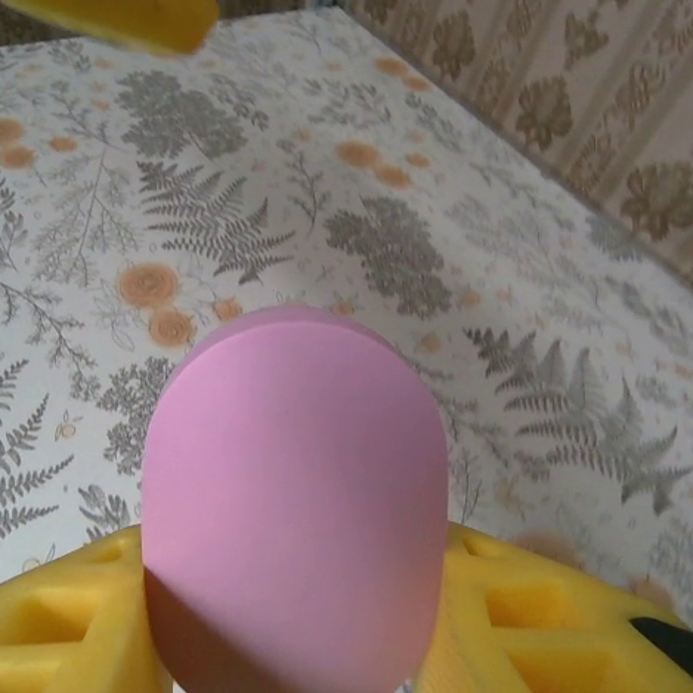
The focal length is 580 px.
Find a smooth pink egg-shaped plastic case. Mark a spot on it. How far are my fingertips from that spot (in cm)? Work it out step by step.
Where the fingertips would meet: at (289, 557), depth: about 9.3 cm
Smooth pink egg-shaped plastic case: at (296, 463), depth: about 6.9 cm
Forward = object depth - fingertip depth = 6.9 - 9.3 = -2.4 cm
Right of the fingertips: about 0.1 cm
Down from the fingertips: about -2.1 cm
Straight-line distance = sqrt(forward^2 + right^2 + down^2) = sqrt((-2.4)^2 + 0.1^2 + (-2.1)^2) = 3.2 cm
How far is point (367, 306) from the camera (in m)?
0.402
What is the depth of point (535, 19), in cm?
54.1
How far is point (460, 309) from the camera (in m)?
0.410
